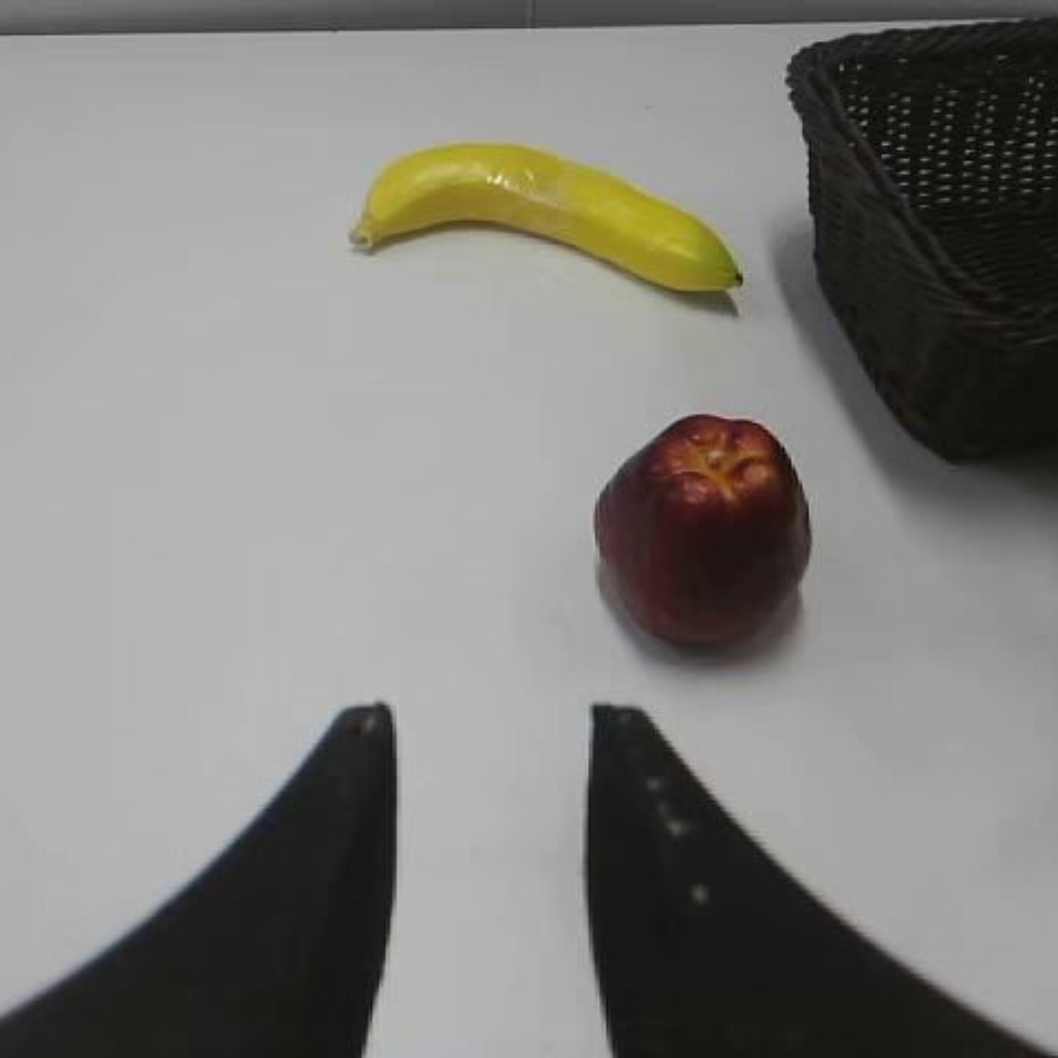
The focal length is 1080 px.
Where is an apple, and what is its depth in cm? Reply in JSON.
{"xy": [699, 532], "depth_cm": 33.3}
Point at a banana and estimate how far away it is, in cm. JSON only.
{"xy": [549, 201], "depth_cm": 50.8}
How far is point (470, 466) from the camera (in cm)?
43.6
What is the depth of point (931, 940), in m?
0.313
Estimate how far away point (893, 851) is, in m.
0.329
